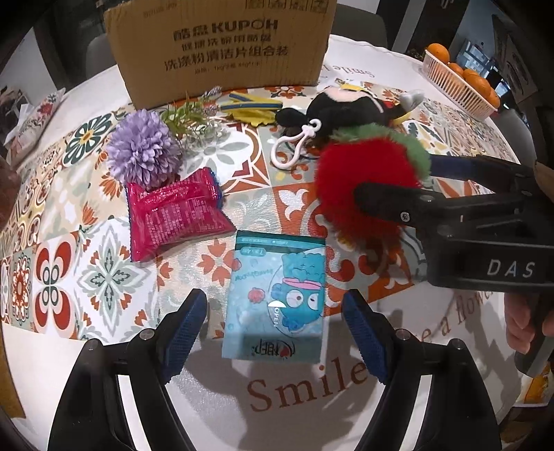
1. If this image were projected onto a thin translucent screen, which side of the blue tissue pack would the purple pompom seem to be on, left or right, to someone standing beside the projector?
Left
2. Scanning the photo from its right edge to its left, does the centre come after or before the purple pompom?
Before
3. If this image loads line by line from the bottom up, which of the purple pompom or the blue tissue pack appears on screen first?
The blue tissue pack
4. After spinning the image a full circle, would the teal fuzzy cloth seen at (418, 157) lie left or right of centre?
Right
